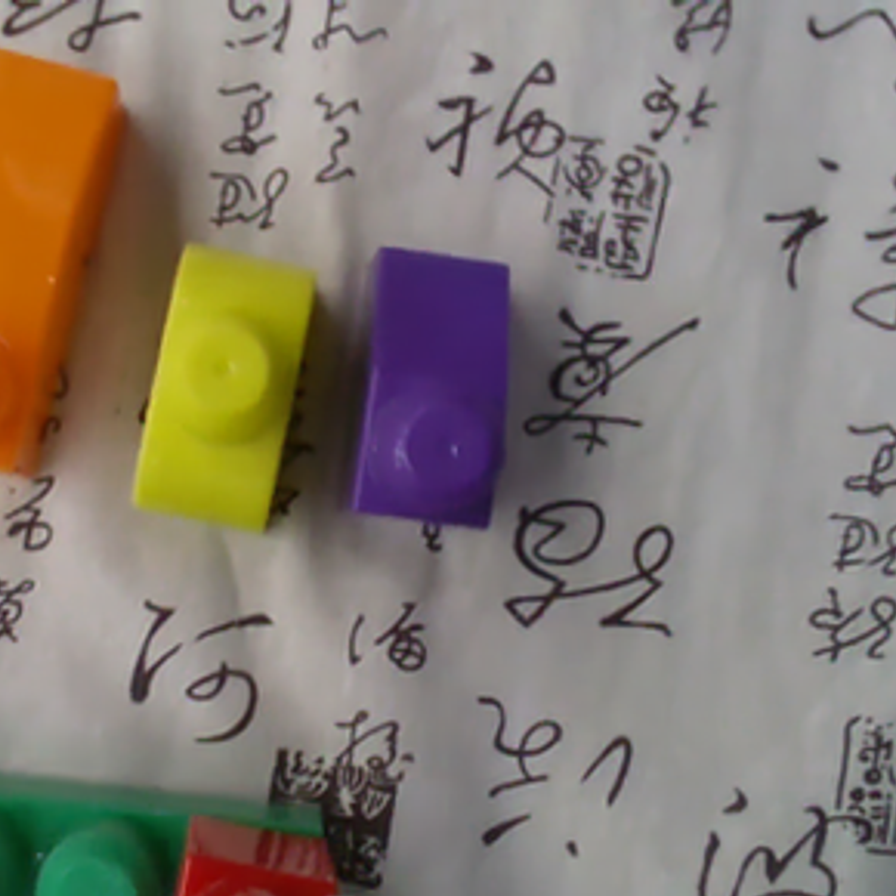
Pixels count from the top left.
Q: For an arm entering from the right edge of the camera's view, which of the purple brick at <434, 412> or the yellow brick at <242, 298> is first in line?
A: The purple brick.
Q: If the purple brick at <434, 412> is tapped gently on its right side as the camera sees it, so it shifts a bit, are the yellow brick at <242, 298> and the purple brick at <434, 412> closer together or further apart afterwards?
A: Closer together.
